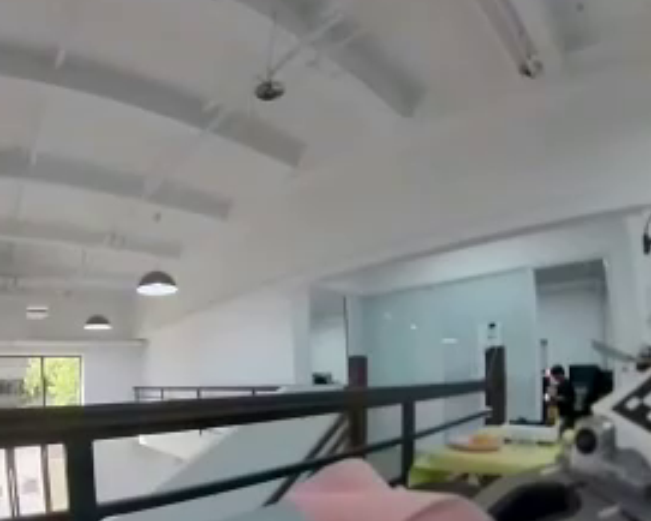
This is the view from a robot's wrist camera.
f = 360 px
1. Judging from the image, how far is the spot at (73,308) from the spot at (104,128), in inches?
133 in.
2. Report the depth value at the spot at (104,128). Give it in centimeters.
353 cm.
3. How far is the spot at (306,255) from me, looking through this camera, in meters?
4.40 m.
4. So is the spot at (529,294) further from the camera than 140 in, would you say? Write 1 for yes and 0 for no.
1
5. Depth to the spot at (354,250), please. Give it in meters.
4.04 m.
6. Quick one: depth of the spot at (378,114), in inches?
159 in.
